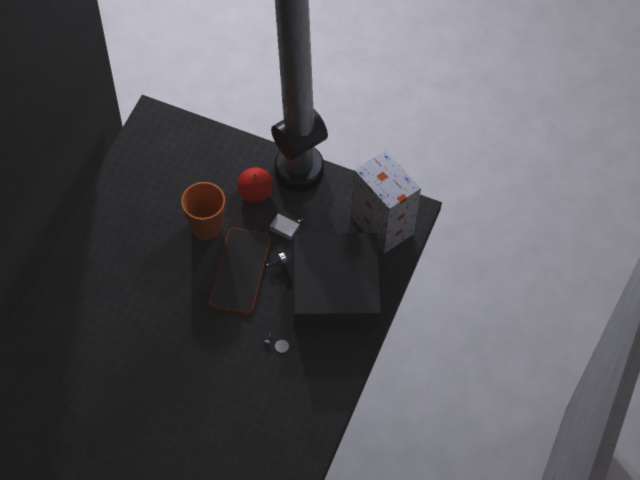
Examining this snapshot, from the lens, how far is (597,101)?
3.268 m

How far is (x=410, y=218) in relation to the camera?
7.352ft

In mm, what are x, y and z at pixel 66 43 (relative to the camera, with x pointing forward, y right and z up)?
(2201, -428, 332)

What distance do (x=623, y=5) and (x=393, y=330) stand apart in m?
1.136

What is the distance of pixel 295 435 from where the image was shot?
211.9 cm

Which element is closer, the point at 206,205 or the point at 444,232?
the point at 206,205

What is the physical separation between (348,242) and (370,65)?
1176 mm

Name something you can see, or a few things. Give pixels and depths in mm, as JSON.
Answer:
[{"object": "block", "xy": [284, 227], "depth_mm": 2291}, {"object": "phone", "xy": [240, 271], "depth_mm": 2255}]

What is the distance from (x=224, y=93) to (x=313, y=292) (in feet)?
3.919

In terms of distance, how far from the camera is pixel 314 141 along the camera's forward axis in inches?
88.07

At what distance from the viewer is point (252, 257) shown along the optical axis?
2268 mm

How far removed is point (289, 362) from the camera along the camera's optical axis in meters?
2.182

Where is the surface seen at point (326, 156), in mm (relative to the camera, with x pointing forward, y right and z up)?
(3173, 16, 203)

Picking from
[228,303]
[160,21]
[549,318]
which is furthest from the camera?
[160,21]

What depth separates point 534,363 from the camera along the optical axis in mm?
2915

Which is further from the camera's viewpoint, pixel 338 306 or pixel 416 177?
pixel 416 177

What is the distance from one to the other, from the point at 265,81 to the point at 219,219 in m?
1.099

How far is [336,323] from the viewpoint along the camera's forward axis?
7.190 feet
